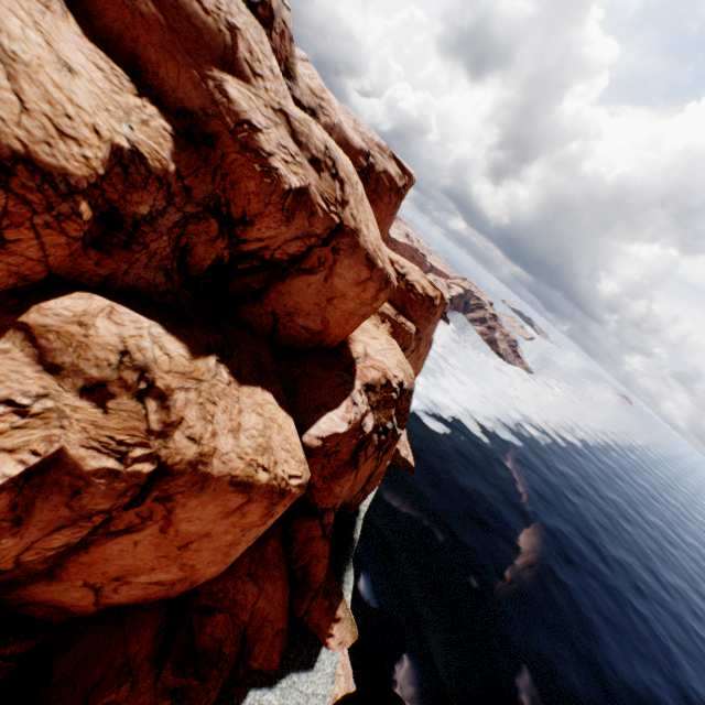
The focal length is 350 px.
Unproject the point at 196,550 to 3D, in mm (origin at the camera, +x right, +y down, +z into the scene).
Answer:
(-7144, 9063, 16156)

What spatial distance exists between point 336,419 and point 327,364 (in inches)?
214

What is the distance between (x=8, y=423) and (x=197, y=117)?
14.1m

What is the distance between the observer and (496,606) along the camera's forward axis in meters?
39.1

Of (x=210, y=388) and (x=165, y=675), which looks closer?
(x=210, y=388)

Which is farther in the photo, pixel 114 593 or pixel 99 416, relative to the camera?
pixel 114 593

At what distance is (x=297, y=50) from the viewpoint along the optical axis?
25.0 meters

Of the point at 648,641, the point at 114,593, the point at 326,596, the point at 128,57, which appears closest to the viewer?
the point at 128,57

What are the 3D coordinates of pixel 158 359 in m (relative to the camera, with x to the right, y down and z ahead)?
(-7.41, 0.27, 13.44)

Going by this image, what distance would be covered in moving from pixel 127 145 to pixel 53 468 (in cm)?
1117

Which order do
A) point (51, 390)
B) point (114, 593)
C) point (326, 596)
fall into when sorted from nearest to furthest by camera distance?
point (51, 390) < point (114, 593) < point (326, 596)

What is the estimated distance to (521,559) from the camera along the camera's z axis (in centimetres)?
4841

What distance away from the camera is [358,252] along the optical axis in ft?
76.3

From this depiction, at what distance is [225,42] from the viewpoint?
16.5 meters

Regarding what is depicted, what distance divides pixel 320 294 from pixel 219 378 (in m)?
10.1

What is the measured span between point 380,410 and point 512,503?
1741 inches

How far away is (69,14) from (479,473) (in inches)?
2550

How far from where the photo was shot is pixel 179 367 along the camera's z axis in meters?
14.2

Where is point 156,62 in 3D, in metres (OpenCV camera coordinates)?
(-8.26, -12.26, 14.88)

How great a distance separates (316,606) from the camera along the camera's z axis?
25.7m

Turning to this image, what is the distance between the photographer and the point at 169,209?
15.3m

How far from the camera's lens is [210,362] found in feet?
51.8

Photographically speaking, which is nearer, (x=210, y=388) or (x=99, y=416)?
(x=99, y=416)
